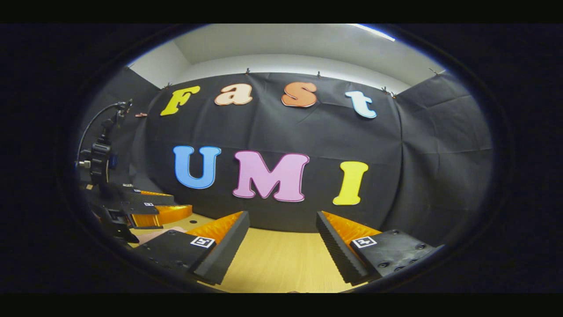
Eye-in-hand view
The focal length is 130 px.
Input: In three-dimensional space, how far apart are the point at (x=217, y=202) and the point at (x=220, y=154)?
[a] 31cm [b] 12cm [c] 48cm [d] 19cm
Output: [a] 31cm
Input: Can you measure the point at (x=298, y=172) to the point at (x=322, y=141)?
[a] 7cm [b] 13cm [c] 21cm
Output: [c] 21cm
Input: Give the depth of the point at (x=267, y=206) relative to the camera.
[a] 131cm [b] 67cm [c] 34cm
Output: [b] 67cm
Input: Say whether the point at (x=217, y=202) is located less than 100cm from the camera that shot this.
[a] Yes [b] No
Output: [a] Yes
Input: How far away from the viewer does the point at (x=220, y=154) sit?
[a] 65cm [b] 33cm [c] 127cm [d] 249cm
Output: [a] 65cm
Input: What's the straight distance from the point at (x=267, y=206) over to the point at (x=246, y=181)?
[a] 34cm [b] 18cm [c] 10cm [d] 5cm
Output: [b] 18cm
